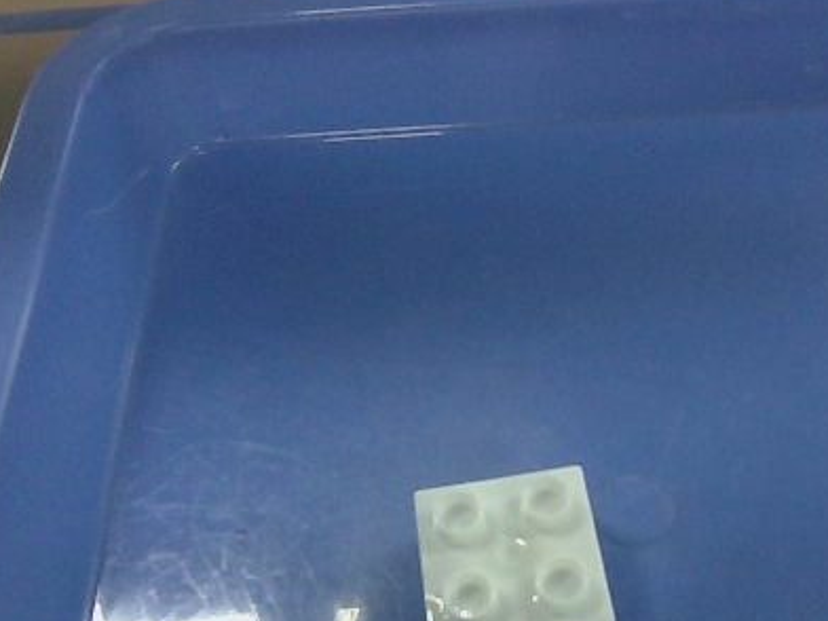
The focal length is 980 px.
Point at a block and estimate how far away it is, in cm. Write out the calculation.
Location: (512, 569)
Edge pixels: (426, 590), (600, 558)
Size in pixels = √((600 - 426)² + (590 - 558)²) = 177 px
Real size ≈ 3.1 cm
Distance from the camera = focal length · real size / size in pixels = 980 · 3.1 / 177 = 17.2 cm
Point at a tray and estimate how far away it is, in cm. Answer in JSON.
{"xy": [807, 243], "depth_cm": 23.2}
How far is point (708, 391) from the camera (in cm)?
21.2
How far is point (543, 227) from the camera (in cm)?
23.9
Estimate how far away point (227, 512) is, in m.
0.20
